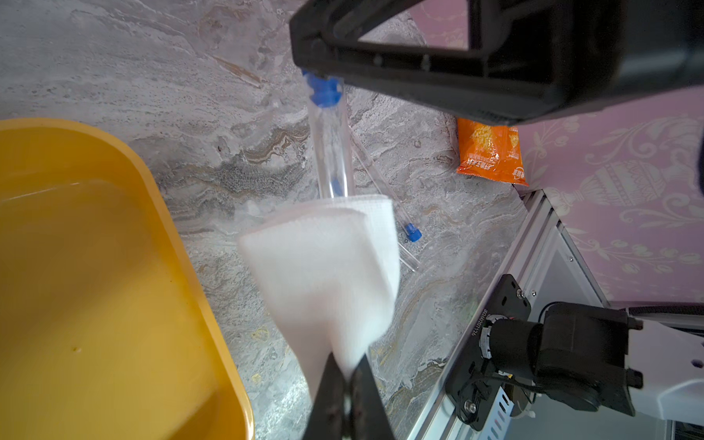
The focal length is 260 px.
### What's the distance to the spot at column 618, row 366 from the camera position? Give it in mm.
About 235 mm.

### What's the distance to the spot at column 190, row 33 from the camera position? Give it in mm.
About 257 mm.

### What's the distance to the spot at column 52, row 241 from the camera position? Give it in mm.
About 181 mm.

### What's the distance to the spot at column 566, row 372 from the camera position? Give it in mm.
About 254 mm.

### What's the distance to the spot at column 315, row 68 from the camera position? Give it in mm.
About 88 mm.

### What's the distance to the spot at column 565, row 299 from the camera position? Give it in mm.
About 488 mm.

